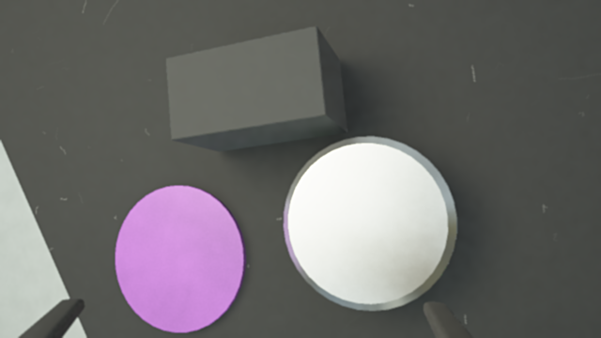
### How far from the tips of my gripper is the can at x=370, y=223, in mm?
98 mm

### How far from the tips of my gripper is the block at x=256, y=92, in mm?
117 mm

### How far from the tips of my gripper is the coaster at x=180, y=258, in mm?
160 mm

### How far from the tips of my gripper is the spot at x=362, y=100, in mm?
157 mm

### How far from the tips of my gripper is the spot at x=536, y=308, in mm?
164 mm

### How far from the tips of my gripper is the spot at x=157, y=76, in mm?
211 mm

